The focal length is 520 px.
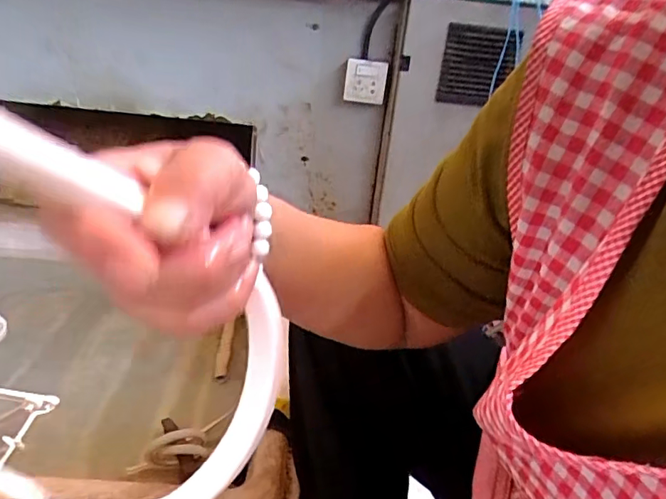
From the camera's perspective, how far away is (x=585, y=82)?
0.223 meters

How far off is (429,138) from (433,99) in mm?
102

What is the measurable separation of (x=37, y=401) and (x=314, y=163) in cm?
76.4

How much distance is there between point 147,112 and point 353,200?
21.04 inches

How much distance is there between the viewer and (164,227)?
17.1 cm

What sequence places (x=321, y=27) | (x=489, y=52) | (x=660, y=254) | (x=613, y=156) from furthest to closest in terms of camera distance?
1. (x=321, y=27)
2. (x=489, y=52)
3. (x=613, y=156)
4. (x=660, y=254)

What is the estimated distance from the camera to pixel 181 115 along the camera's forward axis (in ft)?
4.012

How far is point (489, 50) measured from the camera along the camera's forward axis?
103.3 cm

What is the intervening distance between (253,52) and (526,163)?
1230 mm

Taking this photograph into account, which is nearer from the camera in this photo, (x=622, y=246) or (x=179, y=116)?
(x=622, y=246)

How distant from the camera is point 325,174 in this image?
1.255 m

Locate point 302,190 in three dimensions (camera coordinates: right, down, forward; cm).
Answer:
(-7.5, -14.3, 125.7)

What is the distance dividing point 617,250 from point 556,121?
6.4 cm

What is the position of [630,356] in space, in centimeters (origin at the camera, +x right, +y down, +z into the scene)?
(11.9, 4.3, 20.7)

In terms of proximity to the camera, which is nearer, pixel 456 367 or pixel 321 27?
pixel 456 367

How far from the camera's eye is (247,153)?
4.528 ft

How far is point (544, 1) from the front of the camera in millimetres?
1023

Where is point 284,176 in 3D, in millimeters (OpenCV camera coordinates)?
(-115, -175, 1239)

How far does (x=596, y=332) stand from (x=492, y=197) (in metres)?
0.093

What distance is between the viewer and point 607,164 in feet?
0.720

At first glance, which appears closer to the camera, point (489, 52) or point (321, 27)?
point (489, 52)

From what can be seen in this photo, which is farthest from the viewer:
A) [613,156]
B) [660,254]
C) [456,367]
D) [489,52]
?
[489,52]

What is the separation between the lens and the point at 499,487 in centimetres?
38.3
